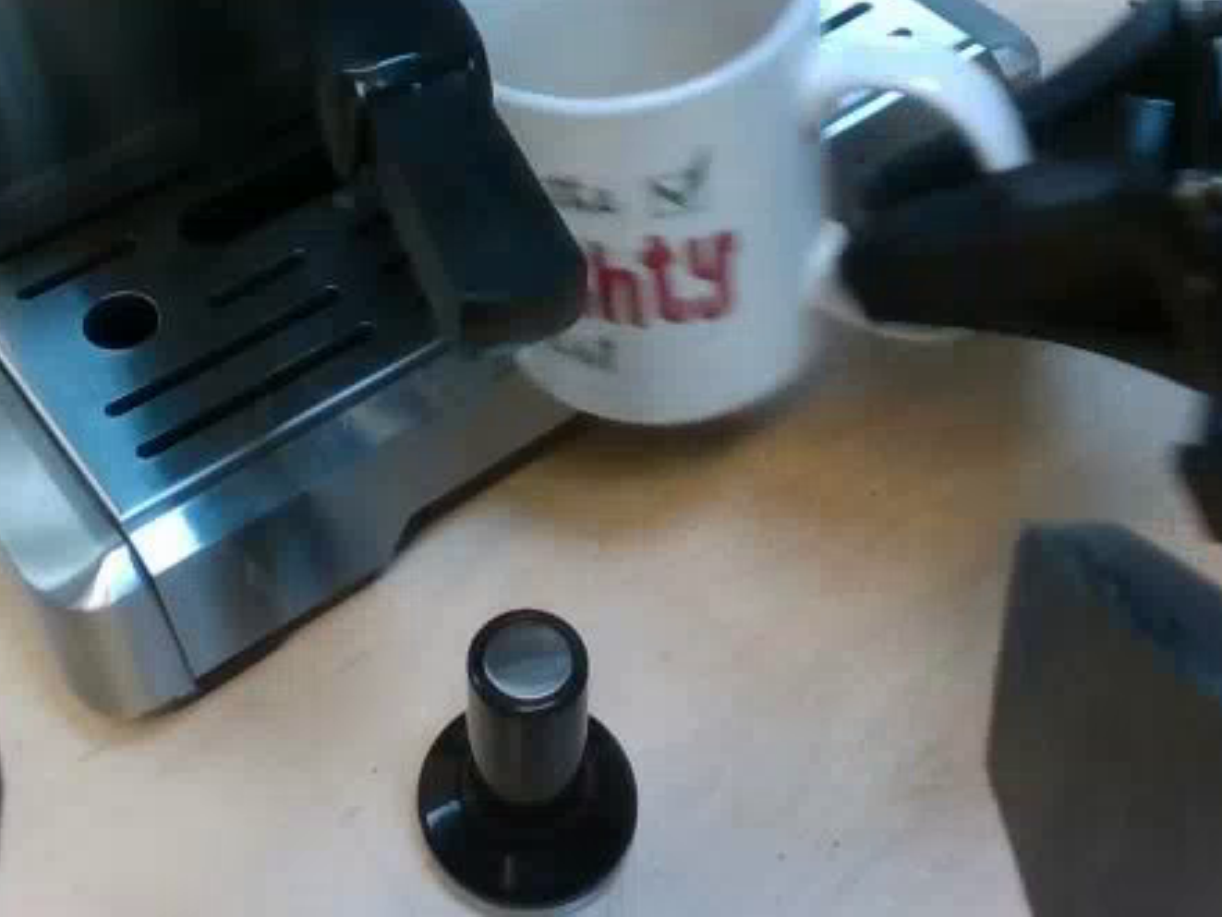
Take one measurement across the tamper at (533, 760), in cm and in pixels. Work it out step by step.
Real span ≈ 4.6 cm
Opposite edges: (420, 805), (609, 731)
Span in the image = √((609 - 420)² + (805 - 731)²) = 203 px
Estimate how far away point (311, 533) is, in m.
0.392
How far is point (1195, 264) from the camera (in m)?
0.289
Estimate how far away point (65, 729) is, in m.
0.402
